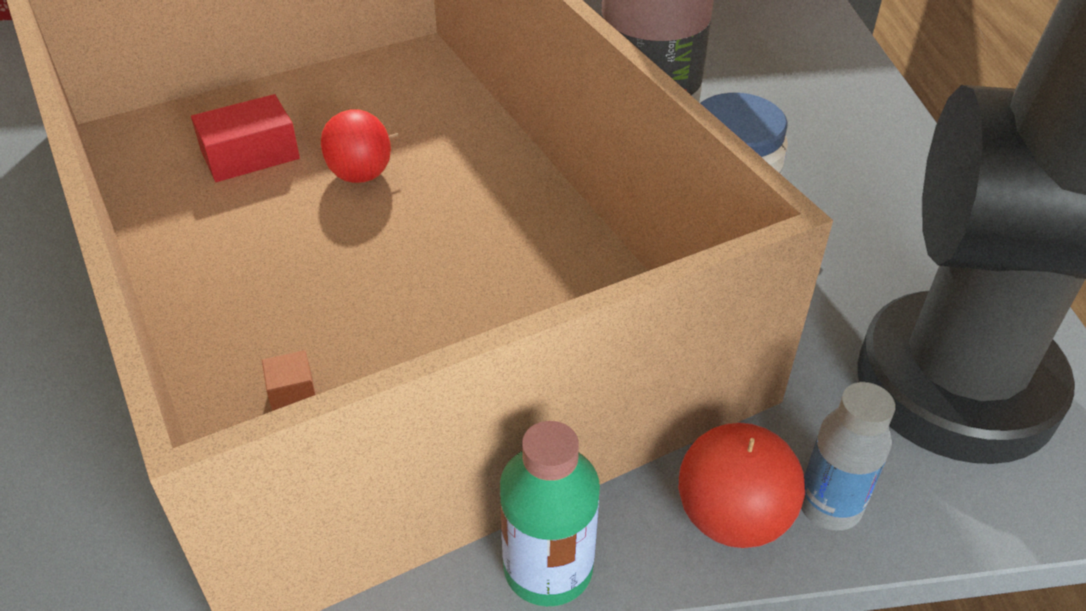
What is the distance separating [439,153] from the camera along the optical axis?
2.981 feet

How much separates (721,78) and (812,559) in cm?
55.5

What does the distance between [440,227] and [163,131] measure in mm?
305

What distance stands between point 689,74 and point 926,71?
490mm

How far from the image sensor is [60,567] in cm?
60.8

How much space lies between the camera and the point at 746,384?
66.2 cm

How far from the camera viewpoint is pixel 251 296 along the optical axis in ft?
2.537

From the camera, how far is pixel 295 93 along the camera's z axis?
38.47 inches

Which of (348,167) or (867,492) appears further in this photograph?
(348,167)

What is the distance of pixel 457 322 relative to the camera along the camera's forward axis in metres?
0.755

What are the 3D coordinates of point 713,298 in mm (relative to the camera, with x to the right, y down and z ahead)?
(100, -4, 576)

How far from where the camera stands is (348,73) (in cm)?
100.4

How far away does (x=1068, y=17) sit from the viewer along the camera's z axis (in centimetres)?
48.3

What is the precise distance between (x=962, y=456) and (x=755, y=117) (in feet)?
0.957

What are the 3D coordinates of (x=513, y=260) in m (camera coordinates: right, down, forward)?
(-0.024, -0.037, 0.805)

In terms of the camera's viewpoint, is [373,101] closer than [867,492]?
No

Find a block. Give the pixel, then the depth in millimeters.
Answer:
(288, 379), 672 millimeters
